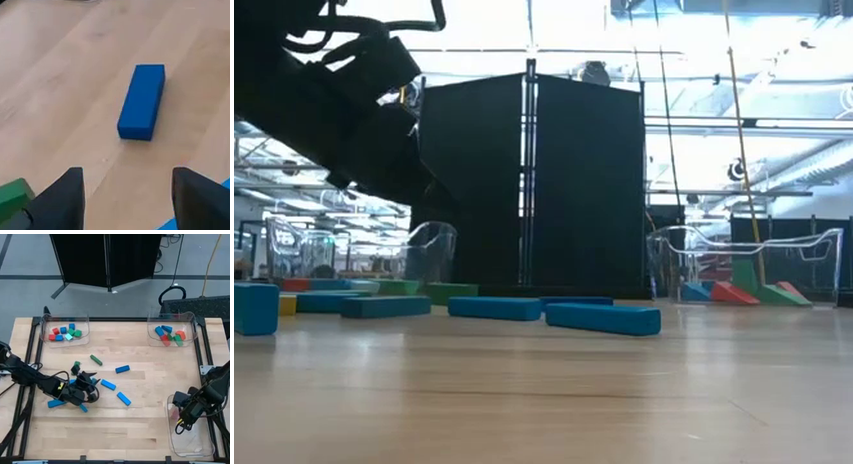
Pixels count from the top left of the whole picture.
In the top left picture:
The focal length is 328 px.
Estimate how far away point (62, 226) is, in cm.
7.1
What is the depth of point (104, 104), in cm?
27.6
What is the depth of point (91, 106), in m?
0.278
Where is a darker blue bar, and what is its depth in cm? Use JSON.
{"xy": [142, 101], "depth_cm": 24.7}
